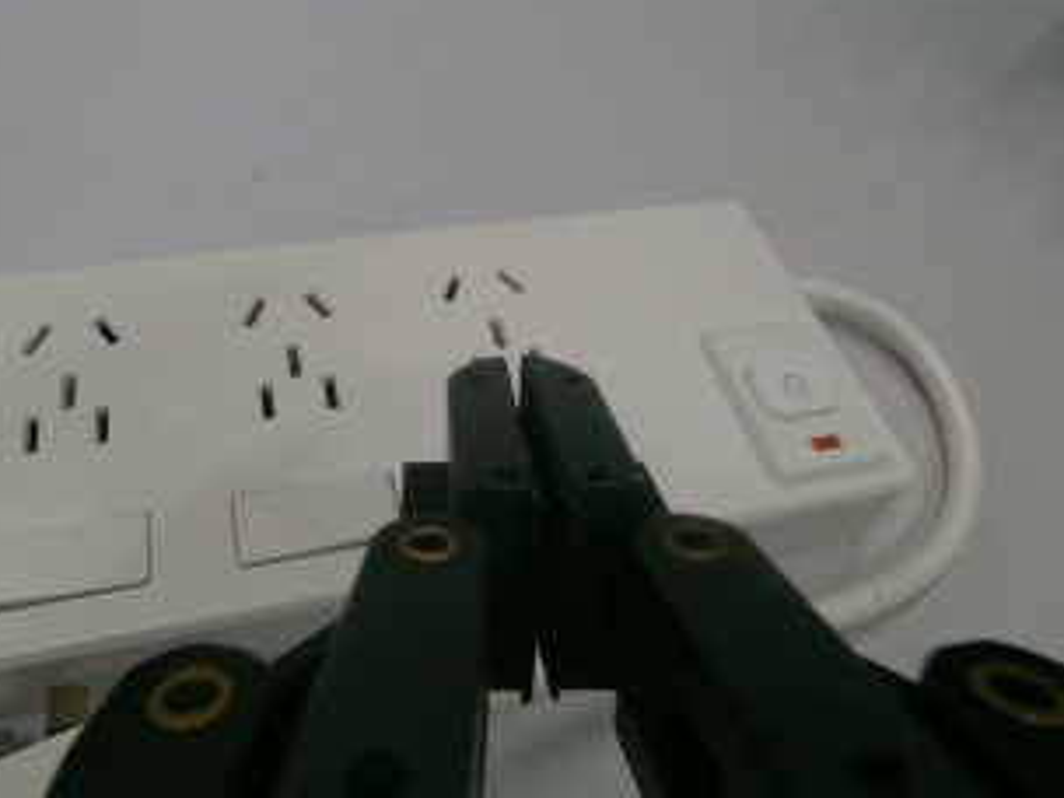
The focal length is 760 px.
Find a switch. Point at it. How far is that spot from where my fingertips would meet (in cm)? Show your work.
Where the fingertips would meet: at (499, 429), depth ~ 11.4 cm
Switch: at (50, 561), depth ~ 12.7 cm
Forward = object depth - fingertip depth = 12.7 - 11.4 = 1.3 cm
Right of the fingertips ~ -7.4 cm
Down from the fingertips ~ 2.3 cm
Straight-line distance = sqrt(forward**2 + right**2 + down**2) = sqrt(1.3**2 + (-7.4)**2 + 2.3**2) = 7.9 cm
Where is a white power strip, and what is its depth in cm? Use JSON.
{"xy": [103, 446], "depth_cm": 14.2}
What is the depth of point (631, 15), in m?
0.294
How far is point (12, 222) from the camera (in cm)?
20.6
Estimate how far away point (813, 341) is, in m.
0.169
